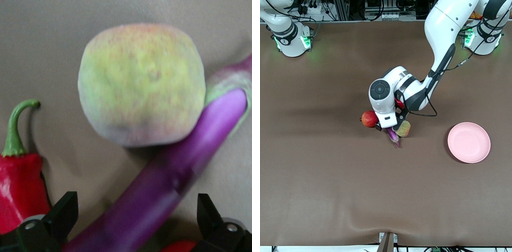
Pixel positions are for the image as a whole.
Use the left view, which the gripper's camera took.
1. From where the fingers are now, what move reaches the yellow-green fruit at pixel (141, 89)? Give all three directions.
Move 0.6 centimetres to the right, 8.6 centimetres up and 6.2 centimetres back.
2. How far do I need to slide sideways to line up with the shiny red chili pepper at pixel (12, 184)?
Estimate: 9.9 centimetres to the left.
3. Relative to the gripper, is the glossy purple eggplant at pixel (180, 168) on the left?
no
4. Which vertical adjustment, up or down in the camera picture, aims the jaws straight at the glossy purple eggplant at pixel (180, 168)?
Up, in the image.
5. State the up/down offset of the shiny red chili pepper at pixel (12, 184) from the gripper's pointing line in the gripper's frame.
1.8 centimetres up.
